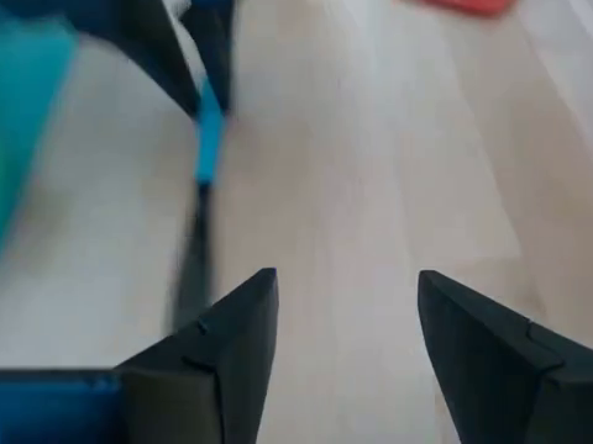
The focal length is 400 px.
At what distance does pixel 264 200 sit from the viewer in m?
0.212

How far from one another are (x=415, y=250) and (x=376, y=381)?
60 millimetres

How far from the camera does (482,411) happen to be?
0.241 feet

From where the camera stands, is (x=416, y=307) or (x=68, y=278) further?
(x=68, y=278)

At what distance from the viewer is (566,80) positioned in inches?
8.55

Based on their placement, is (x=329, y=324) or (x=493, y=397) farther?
(x=329, y=324)

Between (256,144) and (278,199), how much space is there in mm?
44

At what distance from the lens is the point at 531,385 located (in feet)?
0.194

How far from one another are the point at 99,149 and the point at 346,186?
16.3 cm

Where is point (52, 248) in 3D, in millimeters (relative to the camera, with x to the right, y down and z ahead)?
(-132, 14, 222)

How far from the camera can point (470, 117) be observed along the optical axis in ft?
0.707

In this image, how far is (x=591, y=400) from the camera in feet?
0.158

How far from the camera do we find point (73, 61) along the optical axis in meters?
0.327

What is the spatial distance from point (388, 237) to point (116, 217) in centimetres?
14.8

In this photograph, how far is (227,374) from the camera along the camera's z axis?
0.064 metres

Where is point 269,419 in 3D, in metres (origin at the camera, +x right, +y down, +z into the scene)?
(-0.010, 0.075, 0.153)

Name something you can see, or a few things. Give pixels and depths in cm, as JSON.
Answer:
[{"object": "blue handle", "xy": [208, 136], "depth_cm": 24.6}]
